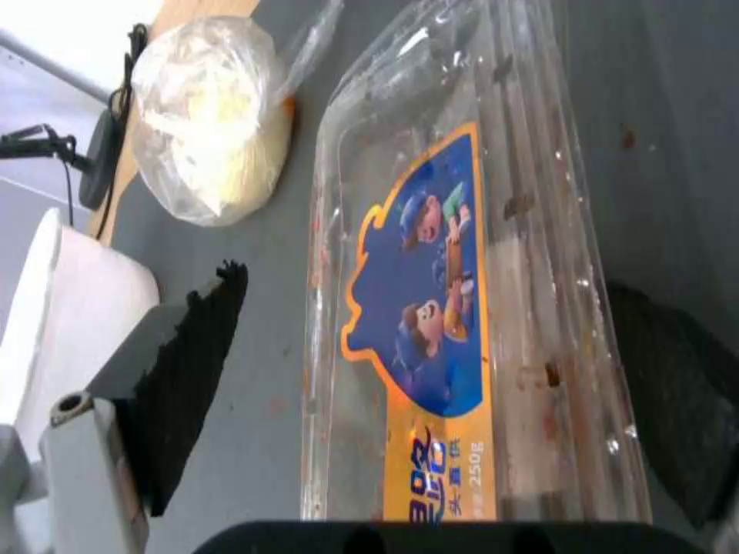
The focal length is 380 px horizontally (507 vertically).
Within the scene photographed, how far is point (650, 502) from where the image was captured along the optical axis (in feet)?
0.32

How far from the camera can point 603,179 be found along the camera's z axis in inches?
4.76

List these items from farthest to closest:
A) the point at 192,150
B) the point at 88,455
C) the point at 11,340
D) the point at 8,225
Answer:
the point at 8,225, the point at 11,340, the point at 192,150, the point at 88,455

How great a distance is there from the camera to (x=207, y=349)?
9.9 cm

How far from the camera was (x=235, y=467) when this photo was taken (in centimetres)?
22.0

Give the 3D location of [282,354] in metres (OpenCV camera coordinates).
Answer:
(-0.051, 0.032, 0.209)

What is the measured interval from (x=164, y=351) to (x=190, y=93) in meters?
0.18

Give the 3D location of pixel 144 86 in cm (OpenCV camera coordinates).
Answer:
(-14.5, -9.2, 23.4)

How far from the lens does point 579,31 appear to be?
0.13m

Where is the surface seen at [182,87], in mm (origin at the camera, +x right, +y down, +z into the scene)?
(-114, -86, 221)

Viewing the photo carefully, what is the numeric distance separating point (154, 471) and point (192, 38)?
0.21 metres

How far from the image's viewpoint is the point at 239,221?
272 millimetres

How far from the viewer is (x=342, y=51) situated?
0.725ft

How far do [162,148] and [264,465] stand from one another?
160 mm

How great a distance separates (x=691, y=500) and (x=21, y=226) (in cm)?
129.2

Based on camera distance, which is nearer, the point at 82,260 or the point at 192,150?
the point at 192,150

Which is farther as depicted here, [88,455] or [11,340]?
[11,340]

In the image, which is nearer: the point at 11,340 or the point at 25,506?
the point at 25,506

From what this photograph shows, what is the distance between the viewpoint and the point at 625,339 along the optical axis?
0.09 m

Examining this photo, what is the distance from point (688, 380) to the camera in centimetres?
7.5

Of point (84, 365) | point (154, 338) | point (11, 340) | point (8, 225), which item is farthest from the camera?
point (8, 225)

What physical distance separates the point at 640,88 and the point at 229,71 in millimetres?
201

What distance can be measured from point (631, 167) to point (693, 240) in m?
0.02
